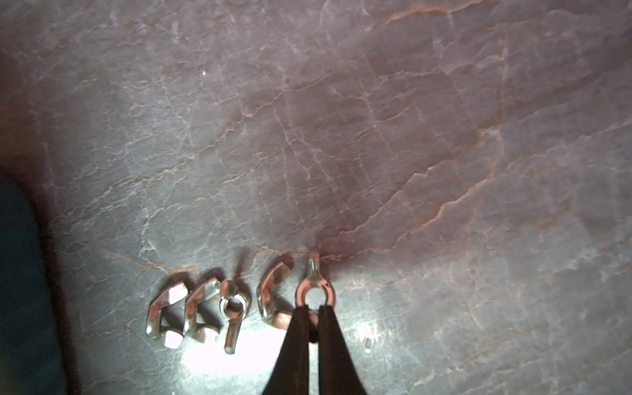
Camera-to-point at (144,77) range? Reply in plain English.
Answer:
About 11.4 cm.
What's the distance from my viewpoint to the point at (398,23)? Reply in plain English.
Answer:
Somewhere near 11.2 cm.
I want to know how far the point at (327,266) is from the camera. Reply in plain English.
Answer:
About 11.9 cm.
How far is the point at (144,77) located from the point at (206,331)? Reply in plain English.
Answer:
It's about 12.8 cm.
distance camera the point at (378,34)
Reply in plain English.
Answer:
Its depth is about 11.2 cm.
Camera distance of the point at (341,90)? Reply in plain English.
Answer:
I'd estimate 11.4 cm.
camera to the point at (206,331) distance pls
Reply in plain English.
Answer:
The camera is 11.8 cm from the point at (206,331).
